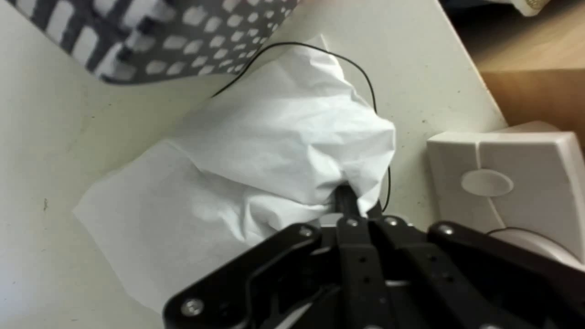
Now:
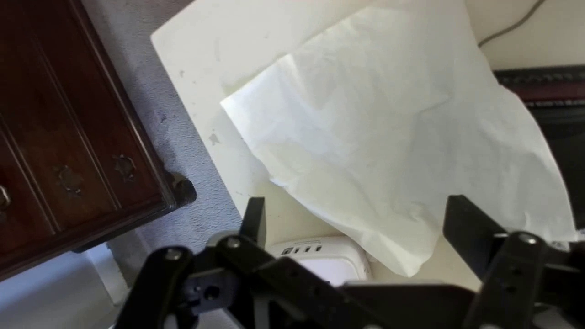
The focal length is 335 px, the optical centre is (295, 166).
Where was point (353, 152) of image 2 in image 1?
[53, 295]
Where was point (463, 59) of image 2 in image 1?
[118, 192]
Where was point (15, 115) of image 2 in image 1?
out of view
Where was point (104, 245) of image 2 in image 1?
out of view
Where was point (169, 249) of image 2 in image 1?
on the gripper
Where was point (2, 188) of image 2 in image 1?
out of view
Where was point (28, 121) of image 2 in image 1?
out of view
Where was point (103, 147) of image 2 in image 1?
out of view
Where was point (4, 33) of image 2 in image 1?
out of view
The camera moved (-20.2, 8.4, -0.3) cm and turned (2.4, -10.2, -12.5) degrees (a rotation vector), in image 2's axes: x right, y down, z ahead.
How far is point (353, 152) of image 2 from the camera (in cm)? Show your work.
In image 1: (53, 295)
Lens distortion: small
With the camera's turn undone = (53, 295) rotated by (-2.4, 10.2, 12.5) degrees = (111, 252)
Parallax in x = 111 - 353 = -242 px
Pixels from centre = 111 - 295 = -184 px
Depth = (focal length × move right - pixels from centre × move ahead) / parallax = (335 × (-20.2) - (-184) × (-0.3)) / (-242) = (-6767 - 55.2) / (-242) = -6822.2 / (-242) = 28.2 cm
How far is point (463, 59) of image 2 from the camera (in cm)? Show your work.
In image 1: (118, 192)
Lens distortion: small
With the camera's turn undone = (118, 192) rotated by (-2.4, 10.2, 12.5) degrees = (185, 174)
Parallax in x = 185 - 463 = -278 px
Pixels from centre = 185 - 295 = -110 px
Depth = (focal length × move right - pixels from centre × move ahead) / parallax = (335 × (-20.2) - (-110) × (-0.3)) / (-278) = (-6767 - 33) / (-278) = -6800 / (-278) = 24.5 cm
